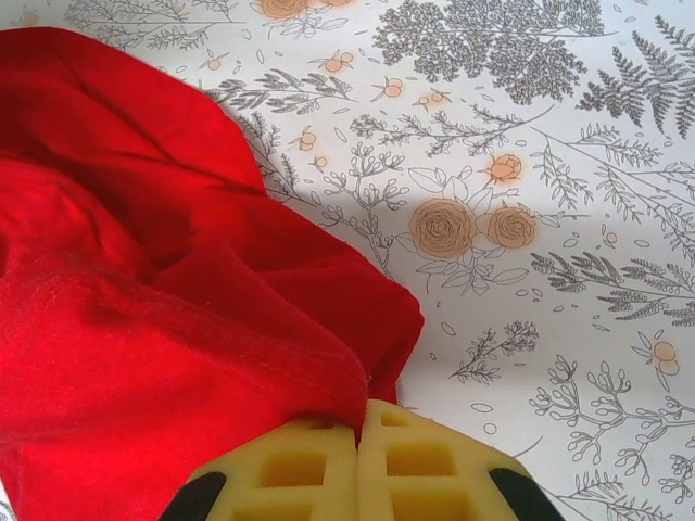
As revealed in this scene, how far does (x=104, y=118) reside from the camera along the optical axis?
293 millimetres

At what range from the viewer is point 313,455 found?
71mm

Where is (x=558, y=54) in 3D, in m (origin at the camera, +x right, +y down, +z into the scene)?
(0.139, -0.138, 0.281)

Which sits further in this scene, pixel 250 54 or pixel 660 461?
pixel 250 54

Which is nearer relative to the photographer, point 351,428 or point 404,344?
point 351,428

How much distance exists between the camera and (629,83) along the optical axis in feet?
0.886

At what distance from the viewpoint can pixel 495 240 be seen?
25.2cm

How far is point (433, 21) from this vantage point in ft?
0.984

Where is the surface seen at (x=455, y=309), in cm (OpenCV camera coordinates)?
(6.0, 2.9, 24.4)

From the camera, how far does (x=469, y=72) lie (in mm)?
285

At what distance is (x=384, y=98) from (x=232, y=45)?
0.125 meters

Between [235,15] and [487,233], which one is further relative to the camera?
[235,15]

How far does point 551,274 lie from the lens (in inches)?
9.57

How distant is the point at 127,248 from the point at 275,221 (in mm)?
88

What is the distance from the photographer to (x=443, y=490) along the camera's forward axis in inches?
2.32

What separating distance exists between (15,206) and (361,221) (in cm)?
20.6

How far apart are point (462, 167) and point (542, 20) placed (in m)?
0.127
